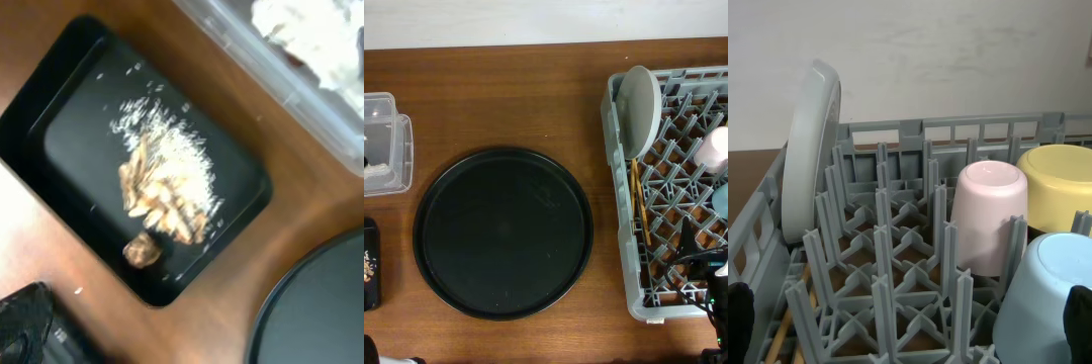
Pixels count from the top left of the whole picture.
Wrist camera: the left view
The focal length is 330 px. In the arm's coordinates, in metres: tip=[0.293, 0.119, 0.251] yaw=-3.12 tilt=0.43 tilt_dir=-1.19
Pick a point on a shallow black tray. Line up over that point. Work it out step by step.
Shallow black tray: pixel (19, 112)
Going straight down, the gripper lands at: (252, 202)
Offset right in the picture ≈ -0.257 m
Offset up in the picture ≈ 0.096 m
Picture right, in the arm's axes = (cos(yaw), sin(yaw)) = (cos(-3.12), sin(-3.12)) = (-1.000, -0.022)
Picture up, in the arm's axes = (-sin(yaw), cos(yaw)) = (0.022, -1.000)
Move = offset right · picture right + offset up · picture up = -0.257 · (-1.000, -0.022) + 0.096 · (0.022, -1.000) = (0.259, -0.090) m
New position = tip + move = (0.293, 0.119) + (0.259, -0.090) = (0.552, 0.029) m
Length of the move = √(0.259² + (-0.090)²) = 0.274 m
Already lined up (within 0.02 m)? 0.274 ≥ 0.02, so no
